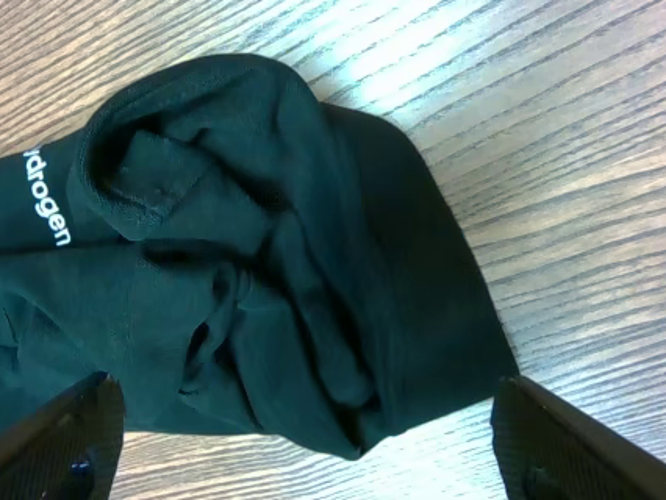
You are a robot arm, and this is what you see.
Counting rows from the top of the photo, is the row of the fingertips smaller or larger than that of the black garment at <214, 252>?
larger

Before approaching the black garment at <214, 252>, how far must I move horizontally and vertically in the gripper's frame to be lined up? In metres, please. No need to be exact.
0.04 to the left; 0.04 down

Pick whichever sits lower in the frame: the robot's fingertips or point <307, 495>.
point <307, 495>

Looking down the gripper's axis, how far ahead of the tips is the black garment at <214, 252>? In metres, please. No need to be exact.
0.13

